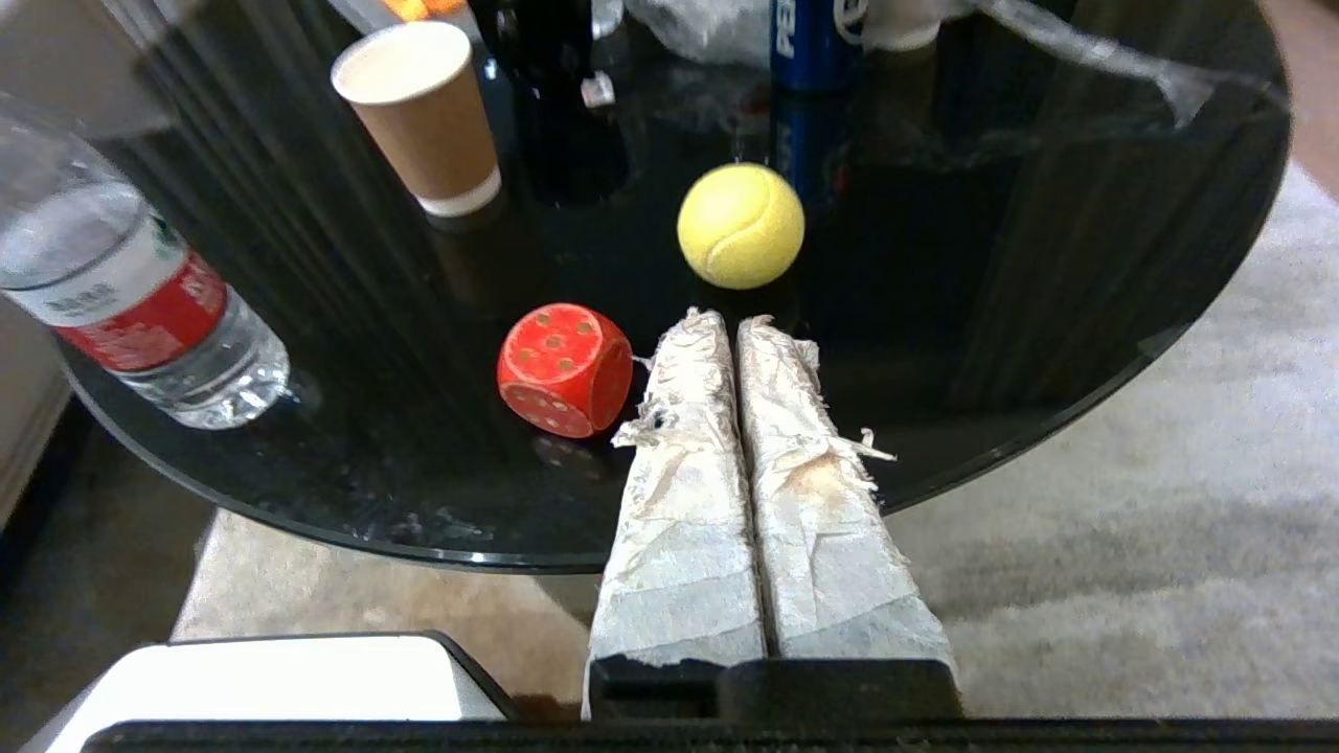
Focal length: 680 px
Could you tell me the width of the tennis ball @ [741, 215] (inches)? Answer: 2.5 in.
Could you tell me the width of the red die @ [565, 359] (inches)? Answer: 2.4 in.
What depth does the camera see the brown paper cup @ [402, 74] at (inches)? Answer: 15.1 in.
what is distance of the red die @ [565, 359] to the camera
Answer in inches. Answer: 11.8 in.
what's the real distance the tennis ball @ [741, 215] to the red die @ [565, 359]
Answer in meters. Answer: 0.112 m.
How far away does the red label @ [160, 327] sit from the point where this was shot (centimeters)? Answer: 30.0 cm.
